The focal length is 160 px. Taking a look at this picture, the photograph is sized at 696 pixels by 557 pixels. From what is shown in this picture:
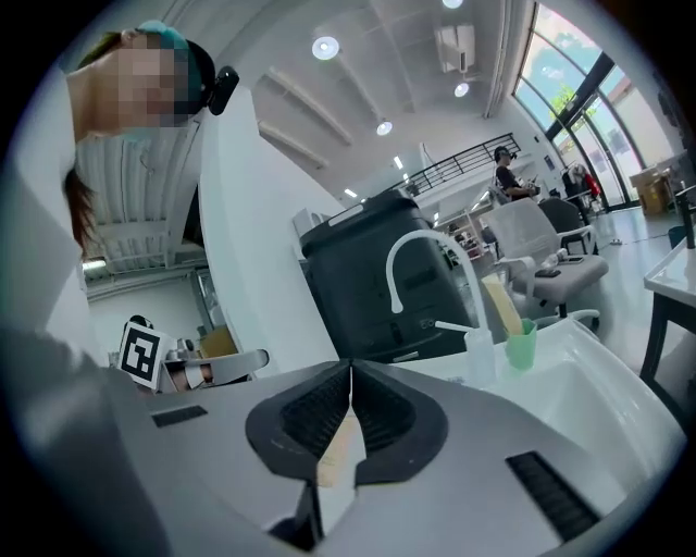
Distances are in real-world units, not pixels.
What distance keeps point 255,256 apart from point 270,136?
5.263m

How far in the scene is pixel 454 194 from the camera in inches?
162.90

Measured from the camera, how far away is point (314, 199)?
261.0 centimetres

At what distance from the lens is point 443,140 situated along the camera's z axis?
3.847m

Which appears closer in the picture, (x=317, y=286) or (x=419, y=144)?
(x=317, y=286)

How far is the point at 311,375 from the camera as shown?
0.082m

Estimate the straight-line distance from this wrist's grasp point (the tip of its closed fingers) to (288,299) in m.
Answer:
0.460

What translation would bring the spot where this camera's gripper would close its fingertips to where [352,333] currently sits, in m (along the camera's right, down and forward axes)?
(0.015, 0.155, 0.523)

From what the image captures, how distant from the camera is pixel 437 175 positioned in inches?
170.86

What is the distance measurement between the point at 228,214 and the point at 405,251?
0.591 m

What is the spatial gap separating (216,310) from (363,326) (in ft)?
6.592

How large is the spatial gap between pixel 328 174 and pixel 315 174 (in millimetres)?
476

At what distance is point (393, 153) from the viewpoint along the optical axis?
4.596 metres

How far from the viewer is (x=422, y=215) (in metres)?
0.582

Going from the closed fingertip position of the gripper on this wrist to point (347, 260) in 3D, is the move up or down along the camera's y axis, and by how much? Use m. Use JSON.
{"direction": "up", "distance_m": 0.128}

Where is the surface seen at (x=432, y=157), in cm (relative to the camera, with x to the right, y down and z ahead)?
(270.0, -410.7, 435.5)

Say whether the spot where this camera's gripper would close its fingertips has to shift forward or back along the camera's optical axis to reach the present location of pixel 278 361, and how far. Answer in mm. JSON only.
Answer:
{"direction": "forward", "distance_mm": 308}

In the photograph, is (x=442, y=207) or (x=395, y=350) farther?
(x=442, y=207)

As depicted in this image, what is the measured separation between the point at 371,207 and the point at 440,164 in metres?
5.938

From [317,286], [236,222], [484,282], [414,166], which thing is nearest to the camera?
[484,282]

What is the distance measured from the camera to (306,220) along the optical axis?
6.339ft

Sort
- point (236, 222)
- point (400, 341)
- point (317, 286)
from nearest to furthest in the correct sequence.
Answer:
point (236, 222), point (400, 341), point (317, 286)

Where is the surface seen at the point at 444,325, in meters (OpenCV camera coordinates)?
(0.187, 0.090, 0.296)

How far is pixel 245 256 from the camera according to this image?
0.435 m

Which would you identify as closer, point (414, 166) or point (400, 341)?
point (400, 341)

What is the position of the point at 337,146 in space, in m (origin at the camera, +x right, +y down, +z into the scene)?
(-0.433, -4.406, 4.478)

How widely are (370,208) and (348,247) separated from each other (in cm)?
16.3
